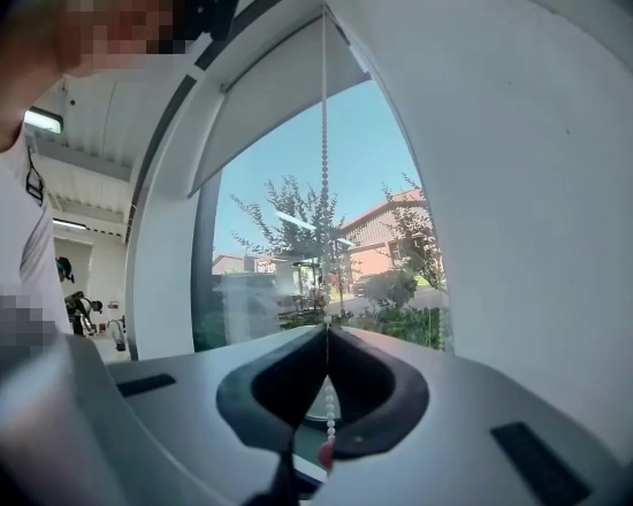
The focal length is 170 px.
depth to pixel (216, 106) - 72.5cm.
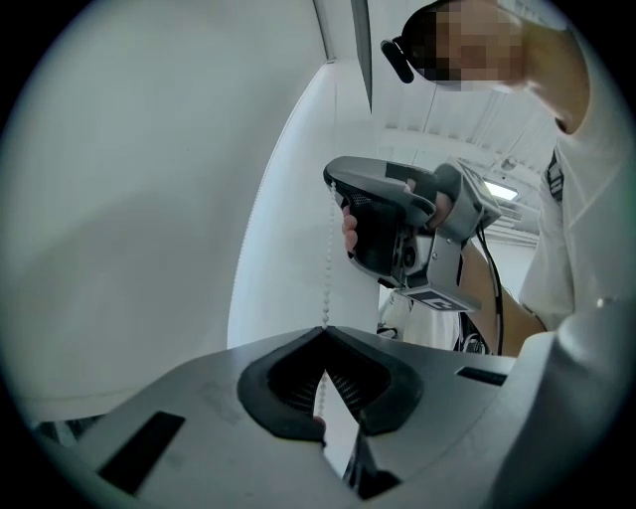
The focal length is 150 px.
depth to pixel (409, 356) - 5.7cm.
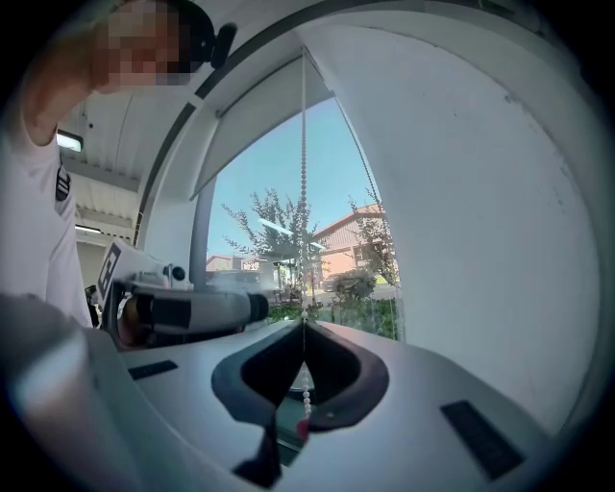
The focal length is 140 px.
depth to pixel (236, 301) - 8.9cm.
